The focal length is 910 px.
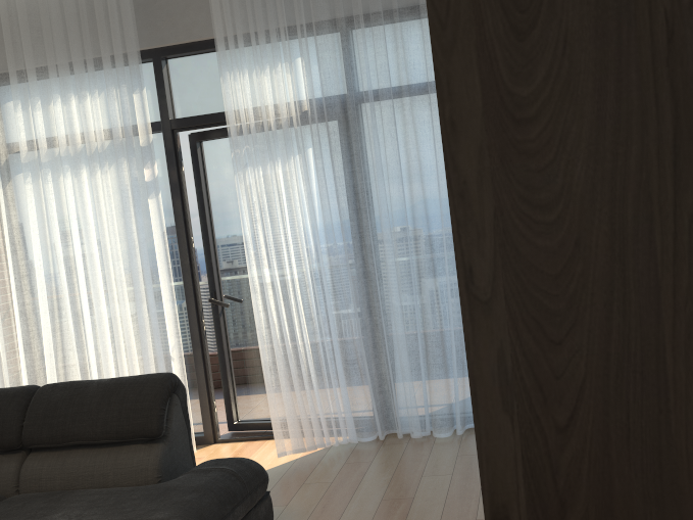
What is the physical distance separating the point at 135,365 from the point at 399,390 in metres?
1.64

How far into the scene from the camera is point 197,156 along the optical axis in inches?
230

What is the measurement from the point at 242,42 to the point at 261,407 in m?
2.31

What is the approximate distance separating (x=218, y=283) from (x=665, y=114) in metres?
5.30

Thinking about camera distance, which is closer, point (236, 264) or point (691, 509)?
point (691, 509)

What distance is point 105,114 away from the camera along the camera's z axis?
5.55 m

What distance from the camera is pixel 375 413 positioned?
5.25 metres

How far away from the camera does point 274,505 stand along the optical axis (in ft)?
14.4

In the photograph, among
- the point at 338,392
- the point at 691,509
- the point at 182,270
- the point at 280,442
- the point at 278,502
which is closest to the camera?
the point at 691,509

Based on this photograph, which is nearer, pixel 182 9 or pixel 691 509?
pixel 691 509

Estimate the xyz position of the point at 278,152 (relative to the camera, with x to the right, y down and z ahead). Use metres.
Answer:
(-0.39, -0.62, 5.24)

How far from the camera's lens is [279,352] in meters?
5.12

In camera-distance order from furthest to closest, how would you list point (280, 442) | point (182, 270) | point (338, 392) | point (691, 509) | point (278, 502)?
point (182, 270)
point (338, 392)
point (280, 442)
point (278, 502)
point (691, 509)

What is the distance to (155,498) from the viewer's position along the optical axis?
11.0ft

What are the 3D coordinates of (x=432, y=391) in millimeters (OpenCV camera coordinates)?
(493, 758, 5184)

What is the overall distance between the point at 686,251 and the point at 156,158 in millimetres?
5252

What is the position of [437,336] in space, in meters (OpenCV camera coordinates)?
(0.52, 0.44, 5.14)

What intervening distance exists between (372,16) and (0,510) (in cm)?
321

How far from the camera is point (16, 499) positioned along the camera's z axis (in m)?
3.59

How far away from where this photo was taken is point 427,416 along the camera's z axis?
525 cm

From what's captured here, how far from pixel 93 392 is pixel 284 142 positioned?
2000 millimetres

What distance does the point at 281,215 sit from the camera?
17.1 ft

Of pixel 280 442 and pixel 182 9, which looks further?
pixel 182 9
